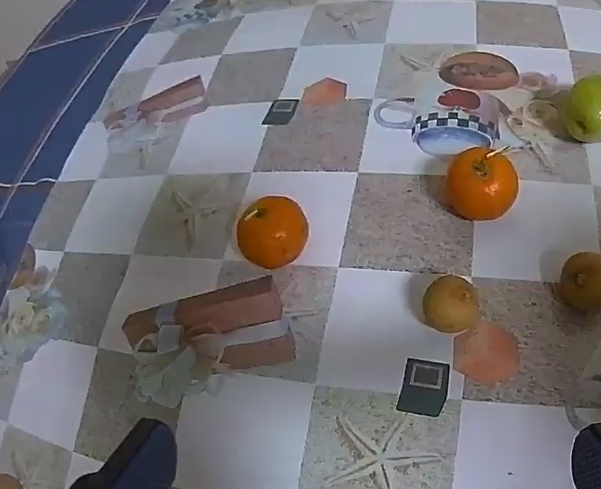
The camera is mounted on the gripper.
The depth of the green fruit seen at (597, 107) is 21 cm.
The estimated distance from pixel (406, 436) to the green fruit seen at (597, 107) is 20 cm.
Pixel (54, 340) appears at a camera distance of 27 cm.
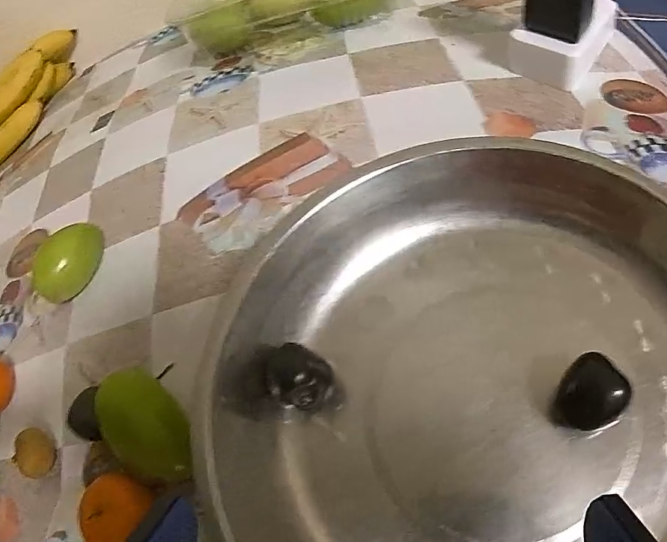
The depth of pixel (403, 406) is 17 cm.
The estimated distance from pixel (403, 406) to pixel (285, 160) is 16 cm.
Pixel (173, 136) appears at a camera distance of 31 cm.
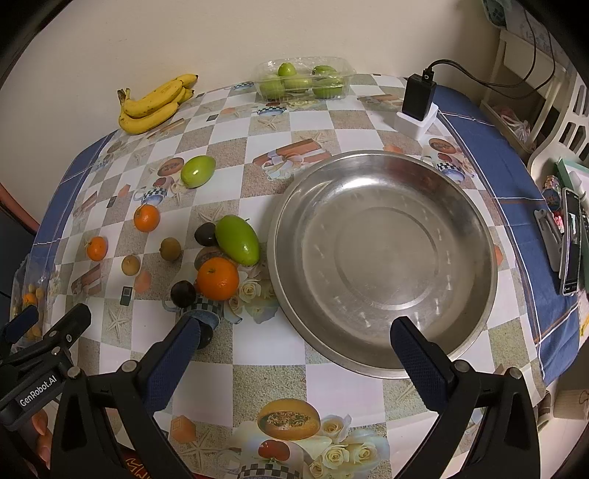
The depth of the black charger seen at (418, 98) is 23 cm.
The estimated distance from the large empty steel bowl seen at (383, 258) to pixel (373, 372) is 11 cm.
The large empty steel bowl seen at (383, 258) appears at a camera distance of 21 cm.
